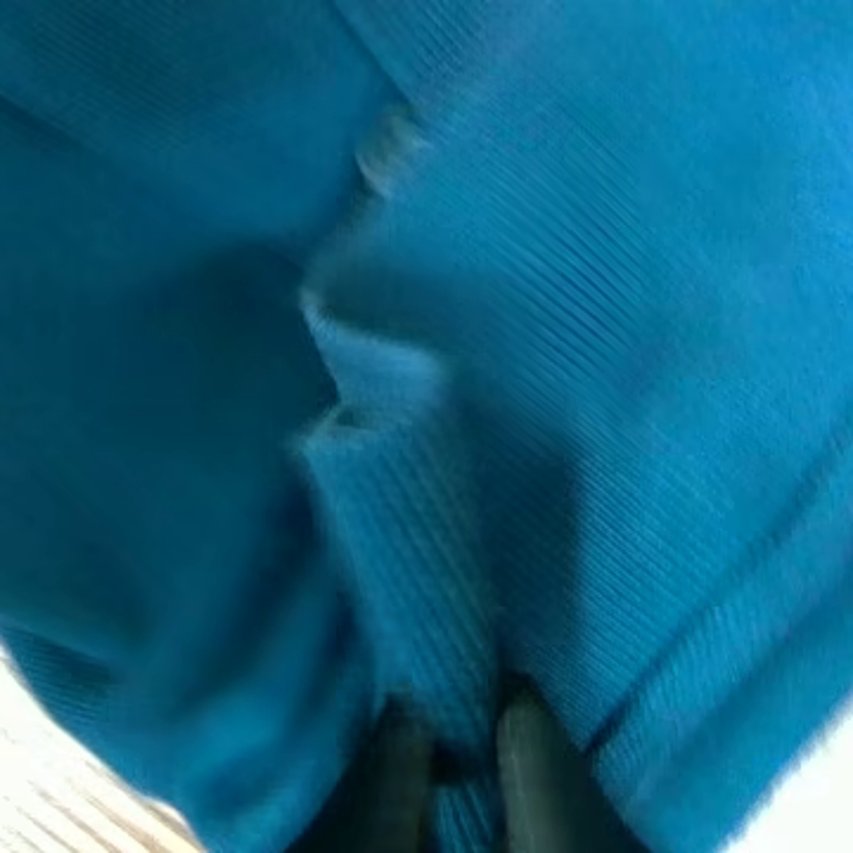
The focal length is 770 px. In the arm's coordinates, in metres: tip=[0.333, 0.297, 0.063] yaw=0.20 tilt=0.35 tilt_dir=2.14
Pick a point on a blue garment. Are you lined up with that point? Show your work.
Blue garment: at (629, 356)
Going straight down, the gripper lands at: (526, 548)
Gap right in the image ~ 0.021 m
Gap up in the image ~ 0.042 m
Image right, in the arm's axes = (cos(yaw), sin(yaw)) = (cos(0.20), sin(0.20)) = (0.980, 0.199)
Image up, in the arm's axes = (-sin(yaw), cos(yaw)) = (-0.199, 0.980)
Move = gap right * image right + gap up * image up = 0.021 * (0.980, 0.199) + 0.042 * (-0.199, 0.980) = (0.012, 0.045) m
Goal = tip + move = (0.333, 0.297) + (0.012, 0.045) = (0.345, 0.342) m
Distance to move = sqrt(0.012**2 + 0.045**2) = 0.047 m
Lined up (within 0.02 m)? 0.047 >= 0.02, so no
